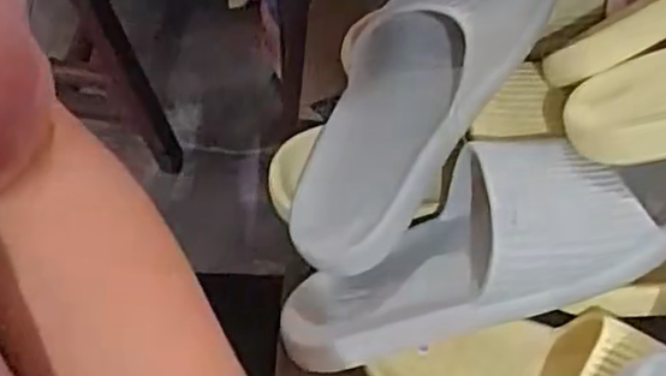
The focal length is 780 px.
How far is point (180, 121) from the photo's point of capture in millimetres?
1256

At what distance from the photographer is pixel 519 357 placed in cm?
48.9

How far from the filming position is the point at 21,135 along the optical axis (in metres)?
0.284

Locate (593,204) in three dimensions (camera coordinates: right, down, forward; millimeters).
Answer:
(148, 10, 440)

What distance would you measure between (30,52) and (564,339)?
35.3 cm

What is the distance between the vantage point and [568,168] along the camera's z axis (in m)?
0.453

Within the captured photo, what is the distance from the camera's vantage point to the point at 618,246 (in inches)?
17.41

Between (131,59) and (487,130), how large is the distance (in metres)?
0.622

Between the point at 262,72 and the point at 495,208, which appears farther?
the point at 262,72

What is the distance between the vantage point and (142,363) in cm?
30.9

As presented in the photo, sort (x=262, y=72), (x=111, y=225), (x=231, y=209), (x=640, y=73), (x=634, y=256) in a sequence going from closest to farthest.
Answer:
(x=111, y=225) → (x=634, y=256) → (x=640, y=73) → (x=231, y=209) → (x=262, y=72)

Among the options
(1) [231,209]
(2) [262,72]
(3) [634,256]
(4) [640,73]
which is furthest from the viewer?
(2) [262,72]

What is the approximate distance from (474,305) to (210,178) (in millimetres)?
781

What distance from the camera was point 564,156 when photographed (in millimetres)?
464

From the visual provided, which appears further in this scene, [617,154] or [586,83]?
[586,83]

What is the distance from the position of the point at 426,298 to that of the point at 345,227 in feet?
0.227

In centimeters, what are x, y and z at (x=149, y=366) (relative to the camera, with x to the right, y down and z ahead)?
(-7.3, 7.1, 30.9)

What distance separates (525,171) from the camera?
1.513 feet

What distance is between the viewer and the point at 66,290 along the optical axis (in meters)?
0.309

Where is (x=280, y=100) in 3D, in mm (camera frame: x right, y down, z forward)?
(-87, -146, 1298)

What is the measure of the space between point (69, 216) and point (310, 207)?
23.9 cm

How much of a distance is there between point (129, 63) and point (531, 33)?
61.6cm

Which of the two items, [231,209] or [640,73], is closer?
[640,73]
